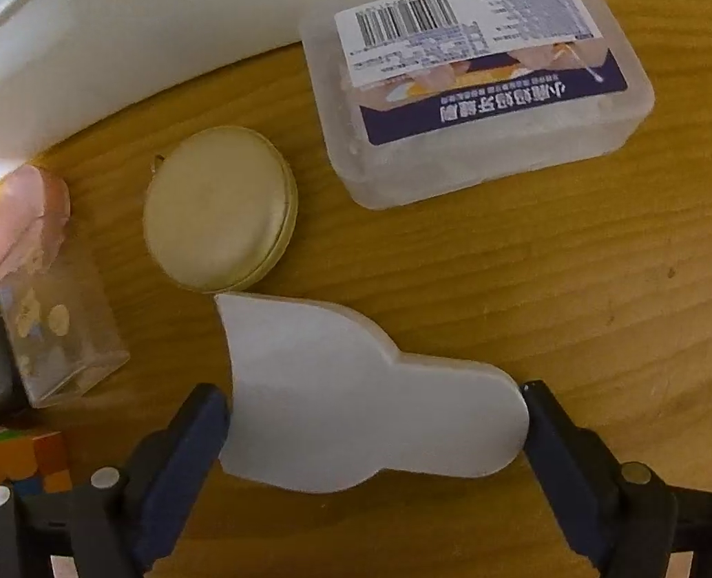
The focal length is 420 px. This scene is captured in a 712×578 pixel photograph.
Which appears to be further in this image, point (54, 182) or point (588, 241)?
point (54, 182)

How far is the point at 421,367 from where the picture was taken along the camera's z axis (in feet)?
0.34

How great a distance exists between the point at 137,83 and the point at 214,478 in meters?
0.15

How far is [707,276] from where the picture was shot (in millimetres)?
106

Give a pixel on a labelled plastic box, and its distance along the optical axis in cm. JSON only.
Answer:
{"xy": [478, 83], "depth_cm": 9.1}

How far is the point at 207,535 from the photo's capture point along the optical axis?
0.446 feet

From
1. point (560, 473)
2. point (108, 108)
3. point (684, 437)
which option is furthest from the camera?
point (108, 108)

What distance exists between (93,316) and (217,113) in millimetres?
86

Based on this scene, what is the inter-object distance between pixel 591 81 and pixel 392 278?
80mm

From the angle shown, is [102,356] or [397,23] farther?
[102,356]

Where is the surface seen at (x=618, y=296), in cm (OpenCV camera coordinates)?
(8.0, 0.3, 11.3)

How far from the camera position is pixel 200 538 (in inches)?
5.38

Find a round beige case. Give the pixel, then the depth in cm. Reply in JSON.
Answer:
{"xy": [218, 212], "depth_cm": 12.1}

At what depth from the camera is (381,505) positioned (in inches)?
4.89

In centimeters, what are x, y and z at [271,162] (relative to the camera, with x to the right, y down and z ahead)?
(-2.5, -3.7, 12.0)

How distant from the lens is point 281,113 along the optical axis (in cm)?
13.6

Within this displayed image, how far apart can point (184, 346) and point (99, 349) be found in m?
0.03

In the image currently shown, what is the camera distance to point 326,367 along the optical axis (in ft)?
0.34

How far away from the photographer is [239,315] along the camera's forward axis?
108mm
